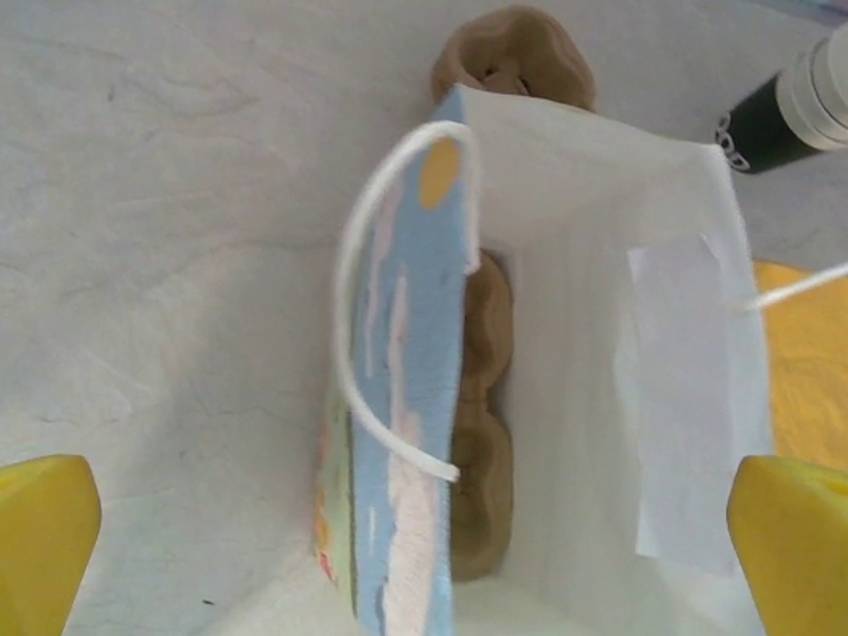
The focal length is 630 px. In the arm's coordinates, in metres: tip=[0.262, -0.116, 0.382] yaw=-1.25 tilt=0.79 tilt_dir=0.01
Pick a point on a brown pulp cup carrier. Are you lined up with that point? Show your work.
Brown pulp cup carrier: at (480, 447)
Spot straight below the gripper: (255, 454)
Offset right in the picture: about 0.139 m
Offset up in the picture: about 0.003 m
Picture right, in the arm's axes = (cos(yaw), sin(yaw)) = (cos(-1.25), sin(-1.25)) = (0.315, -0.949)
Picture up, in the arm's axes = (-sin(yaw), cos(yaw)) = (0.949, 0.315)
Move = offset right * picture right + offset up * picture up = 0.139 * (0.315, -0.949) + 0.003 * (0.949, 0.315) = (0.047, -0.131) m
Goal = tip + move = (0.262, -0.116) + (0.047, -0.131) = (0.309, -0.247) m
Distance to move = sqrt(0.047^2 + (-0.131)^2) = 0.139 m
Lined up (within 0.02 m)? 0.139 >= 0.02, so no
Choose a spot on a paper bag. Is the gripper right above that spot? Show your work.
Paper bag: at (633, 402)
Spot straight below the gripper: (255, 454)
Offset right in the picture: about 0.151 m
Offset up in the picture: about 0.024 m
Picture right, in the arm's axes = (cos(yaw), sin(yaw)) = (cos(-1.25), sin(-1.25)) = (0.315, -0.949)
Picture up, in the arm's axes = (-sin(yaw), cos(yaw)) = (0.949, 0.315)
Move = offset right * picture right + offset up * picture up = 0.151 * (0.315, -0.949) + 0.024 * (0.949, 0.315) = (0.070, -0.136) m
Goal = tip + move = (0.262, -0.116) + (0.070, -0.136) = (0.332, -0.252) m
Distance to move = sqrt(0.070^2 + (-0.136)^2) = 0.153 m
Lined up (within 0.02 m)? 0.153 >= 0.02, so no
